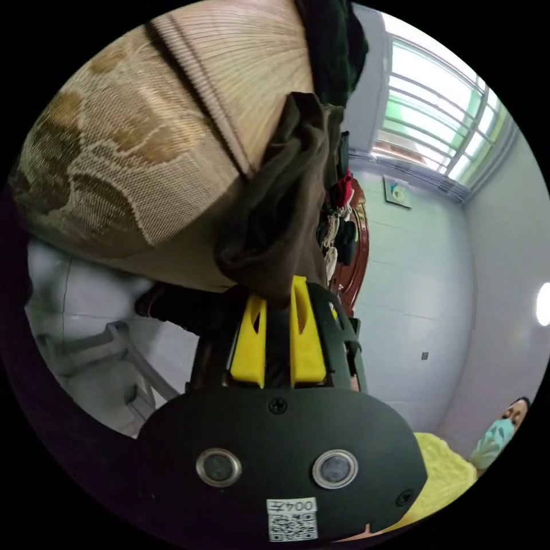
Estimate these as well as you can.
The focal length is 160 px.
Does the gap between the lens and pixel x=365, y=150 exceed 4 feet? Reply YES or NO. YES
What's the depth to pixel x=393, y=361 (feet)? 5.0 feet
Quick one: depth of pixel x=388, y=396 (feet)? 4.7 feet
